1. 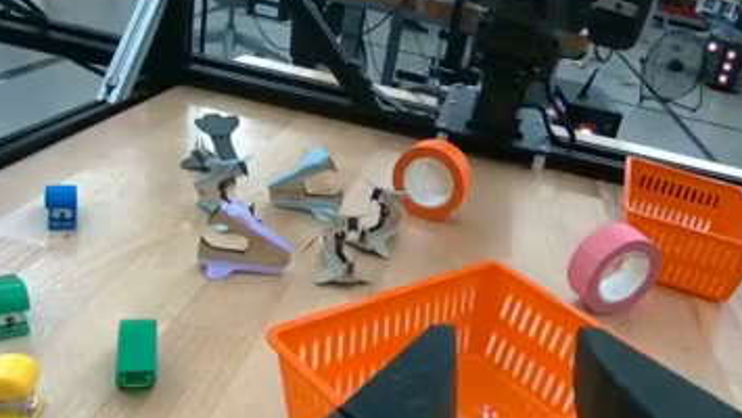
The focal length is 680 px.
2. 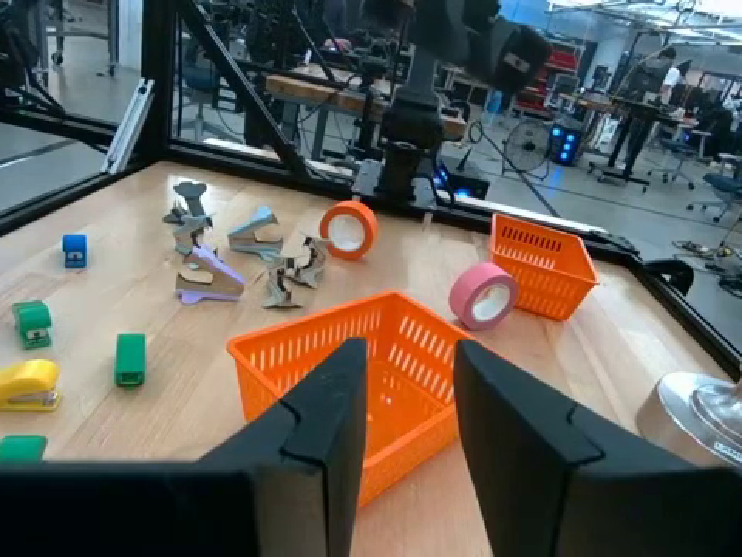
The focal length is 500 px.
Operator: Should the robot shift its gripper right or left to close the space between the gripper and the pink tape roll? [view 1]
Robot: right
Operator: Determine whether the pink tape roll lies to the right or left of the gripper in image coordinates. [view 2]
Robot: right
